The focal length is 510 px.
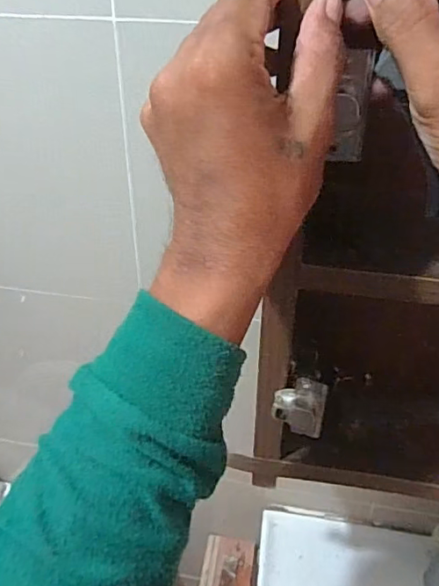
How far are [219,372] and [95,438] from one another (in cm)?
6.1

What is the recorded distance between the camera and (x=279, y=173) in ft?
0.72

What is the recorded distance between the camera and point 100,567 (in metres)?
0.22

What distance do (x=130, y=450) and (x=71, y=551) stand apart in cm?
4.4

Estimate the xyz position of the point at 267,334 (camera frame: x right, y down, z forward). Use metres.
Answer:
(0.035, 0.029, 0.384)

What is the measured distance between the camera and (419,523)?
0.70 meters

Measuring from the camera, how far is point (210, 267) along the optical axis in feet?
0.76

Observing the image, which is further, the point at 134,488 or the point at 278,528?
the point at 278,528

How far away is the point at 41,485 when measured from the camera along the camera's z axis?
233 mm

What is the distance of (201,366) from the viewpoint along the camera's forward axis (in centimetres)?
22.8

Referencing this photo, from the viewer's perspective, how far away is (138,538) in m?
0.23

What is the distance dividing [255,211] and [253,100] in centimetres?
4.7

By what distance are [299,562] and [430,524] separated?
177 millimetres

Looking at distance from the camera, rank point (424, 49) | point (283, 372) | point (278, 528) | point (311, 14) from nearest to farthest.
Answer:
point (424, 49)
point (311, 14)
point (283, 372)
point (278, 528)

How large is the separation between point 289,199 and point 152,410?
0.361 ft

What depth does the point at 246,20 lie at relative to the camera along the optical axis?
0.20 meters

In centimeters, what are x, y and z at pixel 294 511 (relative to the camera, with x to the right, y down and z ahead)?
(10.4, 30.0, 75.0)

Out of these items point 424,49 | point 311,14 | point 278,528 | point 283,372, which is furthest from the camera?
point 278,528

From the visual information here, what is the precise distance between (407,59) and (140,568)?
24.7 centimetres

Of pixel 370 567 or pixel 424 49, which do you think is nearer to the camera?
pixel 424 49

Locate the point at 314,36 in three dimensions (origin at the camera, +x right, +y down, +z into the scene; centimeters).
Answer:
(4.5, -12.1, 22.7)

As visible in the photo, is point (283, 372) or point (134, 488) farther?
point (283, 372)

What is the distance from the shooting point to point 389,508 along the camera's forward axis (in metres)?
0.72
